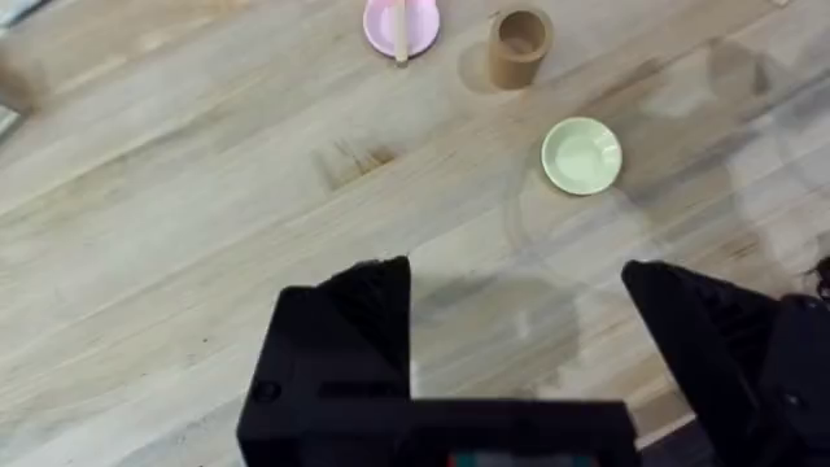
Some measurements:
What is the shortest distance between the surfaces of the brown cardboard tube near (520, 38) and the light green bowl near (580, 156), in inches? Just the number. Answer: 2.0
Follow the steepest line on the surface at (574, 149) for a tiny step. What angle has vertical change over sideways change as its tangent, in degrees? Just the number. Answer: 1
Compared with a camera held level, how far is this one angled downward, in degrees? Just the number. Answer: 82
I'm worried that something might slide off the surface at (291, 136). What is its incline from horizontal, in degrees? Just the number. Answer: 0
